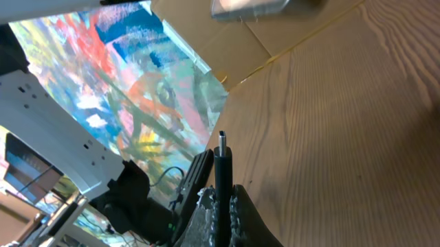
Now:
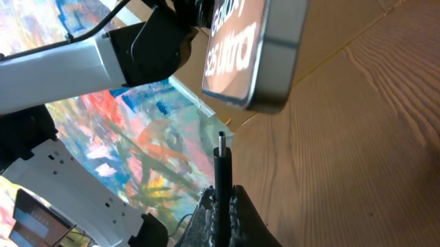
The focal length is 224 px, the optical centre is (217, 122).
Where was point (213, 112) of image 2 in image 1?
[209, 69]
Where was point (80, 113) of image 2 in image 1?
[68, 59]
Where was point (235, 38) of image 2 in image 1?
out of view
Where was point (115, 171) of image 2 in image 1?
[106, 122]
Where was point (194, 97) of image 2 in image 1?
[190, 51]
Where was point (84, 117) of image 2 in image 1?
[73, 64]
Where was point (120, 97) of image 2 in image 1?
[111, 44]
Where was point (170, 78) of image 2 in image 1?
[164, 26]
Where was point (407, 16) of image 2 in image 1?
out of view
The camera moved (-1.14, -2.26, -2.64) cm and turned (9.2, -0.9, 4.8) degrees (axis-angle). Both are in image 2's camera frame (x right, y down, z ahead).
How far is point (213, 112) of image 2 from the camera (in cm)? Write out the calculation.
Same point in image 1: (209, 69)
Lens distortion: small
Without the rotation = (209, 69) rotated by (-9.2, 0.9, -4.8) degrees = (210, 107)
Parallax in y = 107 - 112 = -5 px, too small to triangulate
Depth by eye ≈ 86.5 cm
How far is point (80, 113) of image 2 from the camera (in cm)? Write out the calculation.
Same point in image 1: (68, 59)
Lens distortion: small
Without the rotation = (68, 59) rotated by (-9.2, 0.9, -4.8) degrees = (74, 109)
Parallax in x = 74 - 80 = -6 px, too small to triangulate
Depth by eye ≈ 103.5 cm
